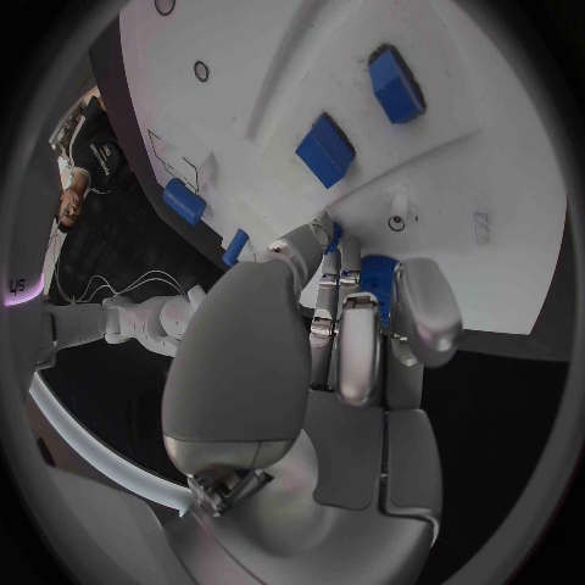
1. How much distance lies between point x=222, y=145 and point x=432, y=216, point to point? (Unit: m)
~0.157 m
2. If you stretched a string from point x=287, y=115 straight to point x=422, y=184, how long would it be? (Unit: m)
~0.073 m
3. Find the real distance, not the image one, between point x=423, y=166 and point x=210, y=200. (Unit: m)
~0.236 m
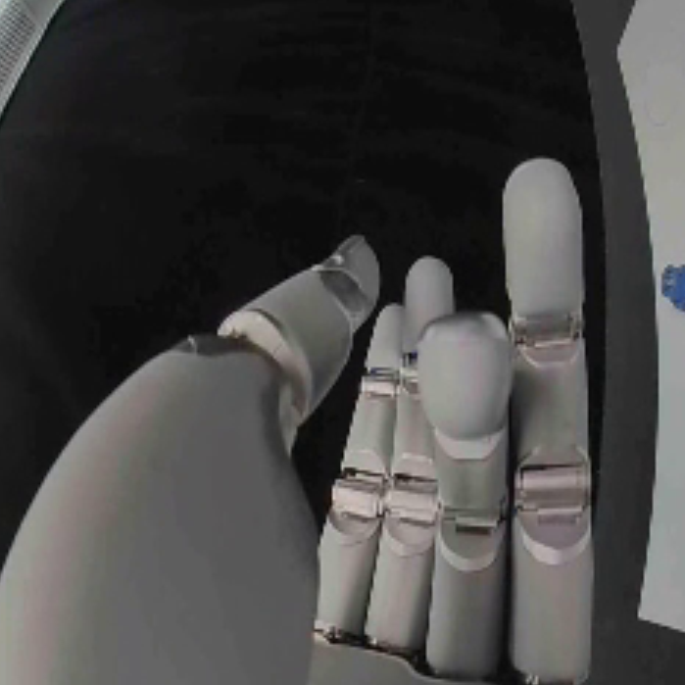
4. How much distance lies between point x=589, y=207 and point x=468, y=66, point to point? (Unit: m)
~0.274 m
5. If you stretched a string from point x=539, y=80 straight to point x=321, y=27, how long would it be? (Unit: m)
~0.408 m
6. Find the real distance, not the image one, between point x=16, y=377 and point x=283, y=42. (Unit: m)
~0.789 m
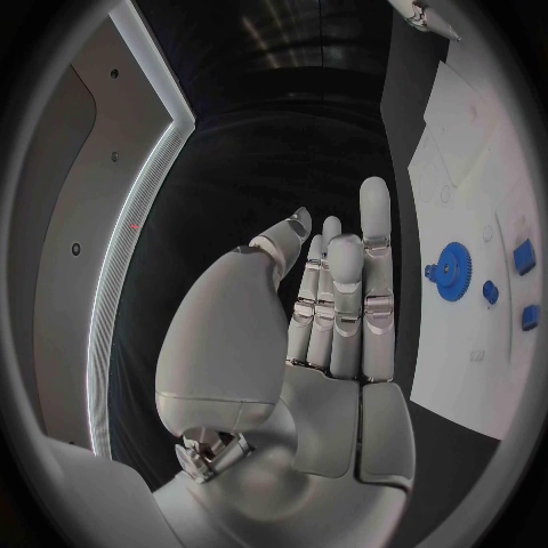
7. How much distance lies between point x=336, y=161 and point x=160, y=168, point to point? (Unit: m)
~1.486 m
8. If you stretched a string from point x=177, y=297 straight to point x=225, y=248, how long would it be? (Unit: m)
~0.334 m
9. Find the real distance, not the image one, between point x=180, y=170 and point x=146, y=215. (Unit: m)
~0.471 m
